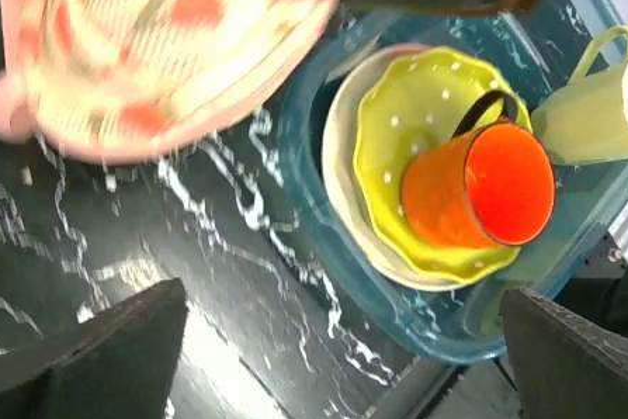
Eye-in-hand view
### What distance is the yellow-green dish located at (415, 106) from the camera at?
18.1in

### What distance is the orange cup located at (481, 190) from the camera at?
16.6in

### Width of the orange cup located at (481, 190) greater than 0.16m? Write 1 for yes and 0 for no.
0

